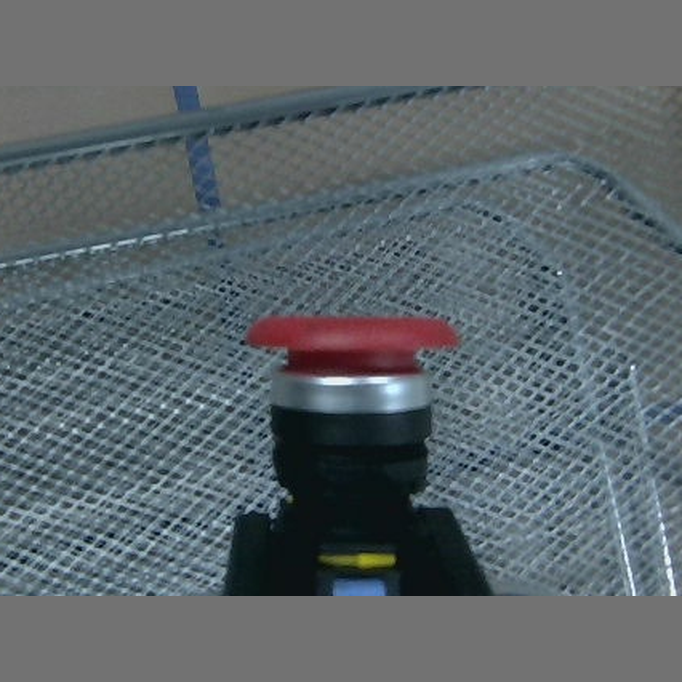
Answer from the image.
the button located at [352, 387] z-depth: 13.6 cm.
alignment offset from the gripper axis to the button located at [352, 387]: Right 0.0 cm, up 4.2 cm.
